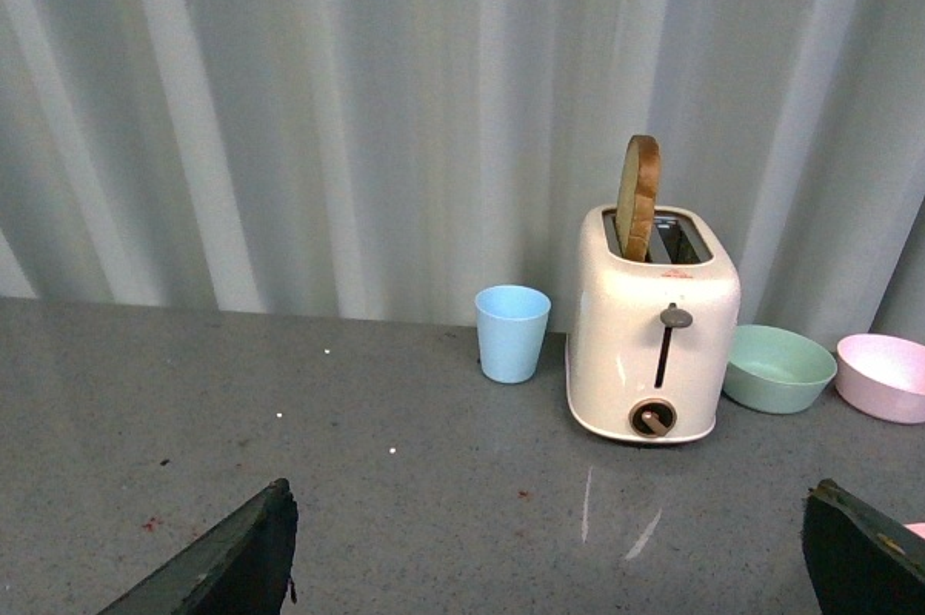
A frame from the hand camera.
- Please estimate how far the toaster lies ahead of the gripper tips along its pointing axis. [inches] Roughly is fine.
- Around 14 inches to go.
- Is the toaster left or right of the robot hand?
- I'm going with right.
